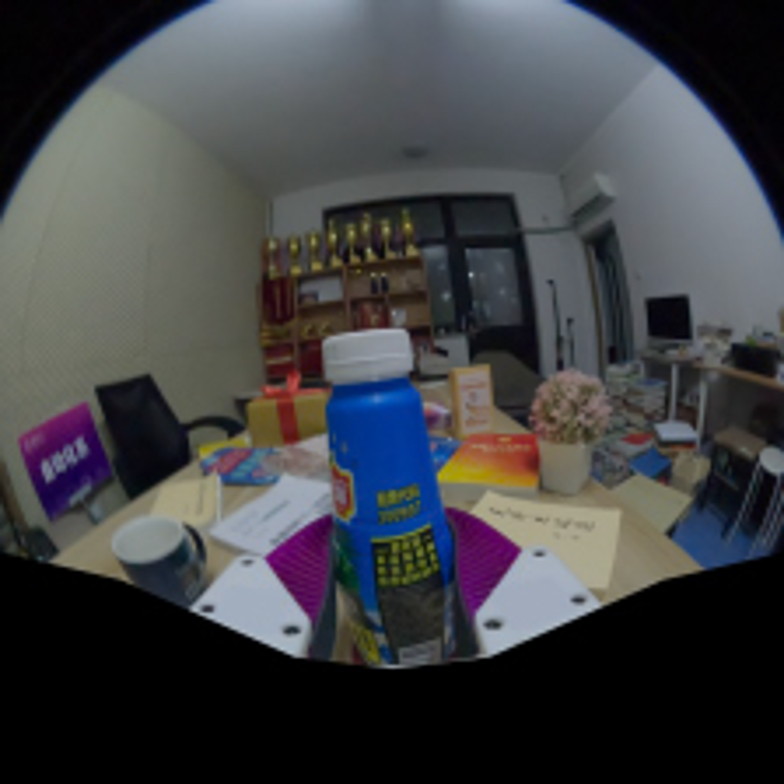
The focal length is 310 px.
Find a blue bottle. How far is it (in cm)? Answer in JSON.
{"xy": [393, 544], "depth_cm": 9.8}
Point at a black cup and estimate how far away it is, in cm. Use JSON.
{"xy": [155, 544], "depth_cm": 16.9}
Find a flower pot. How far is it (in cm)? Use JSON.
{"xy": [565, 470], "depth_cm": 35.5}
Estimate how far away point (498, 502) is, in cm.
35.1
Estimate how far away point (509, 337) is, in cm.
325.0
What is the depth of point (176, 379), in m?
1.77
